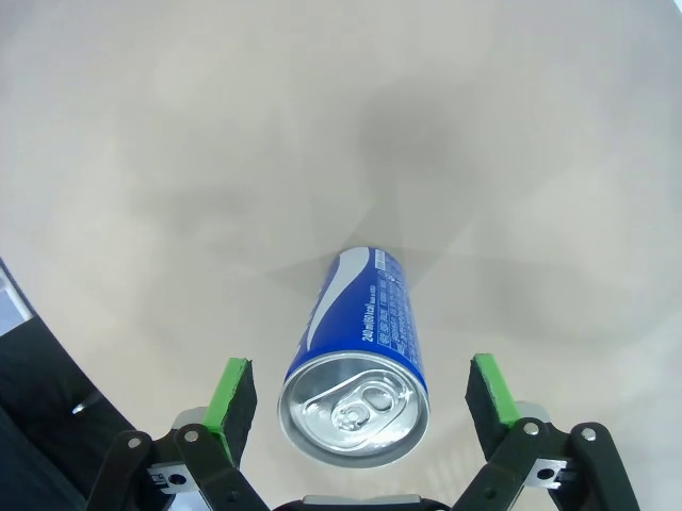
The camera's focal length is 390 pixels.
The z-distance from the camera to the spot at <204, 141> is 8.8 inches.
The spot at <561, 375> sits 10.0 inches from the camera.
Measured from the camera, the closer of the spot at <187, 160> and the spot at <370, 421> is the spot at <370, 421>.
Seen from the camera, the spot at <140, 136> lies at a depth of 8.9 inches.
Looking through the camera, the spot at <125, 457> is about 3.2 inches away.
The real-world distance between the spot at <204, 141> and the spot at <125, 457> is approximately 7.6 inches.
